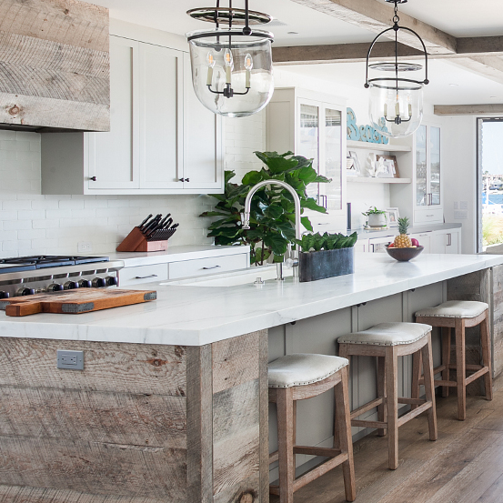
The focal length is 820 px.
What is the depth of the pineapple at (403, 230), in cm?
485.5
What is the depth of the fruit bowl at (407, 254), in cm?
483.2
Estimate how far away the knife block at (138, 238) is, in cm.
564.5
